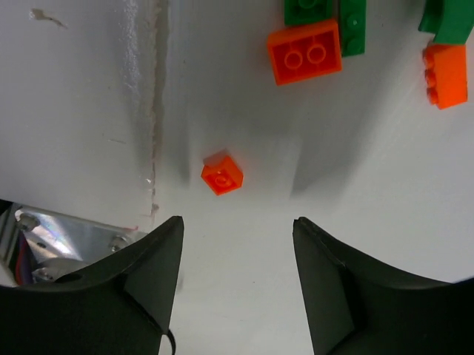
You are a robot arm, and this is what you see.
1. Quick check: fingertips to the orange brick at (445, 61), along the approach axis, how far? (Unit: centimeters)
1.7 cm
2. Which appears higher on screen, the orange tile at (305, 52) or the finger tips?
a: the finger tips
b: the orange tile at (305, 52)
b: the orange tile at (305, 52)
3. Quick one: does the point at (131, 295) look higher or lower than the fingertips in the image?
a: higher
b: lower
b: lower
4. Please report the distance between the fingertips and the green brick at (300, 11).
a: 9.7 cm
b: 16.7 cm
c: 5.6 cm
a: 9.7 cm
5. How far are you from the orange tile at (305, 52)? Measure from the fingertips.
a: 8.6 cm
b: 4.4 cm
a: 8.6 cm
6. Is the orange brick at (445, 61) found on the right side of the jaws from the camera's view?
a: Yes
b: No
a: Yes
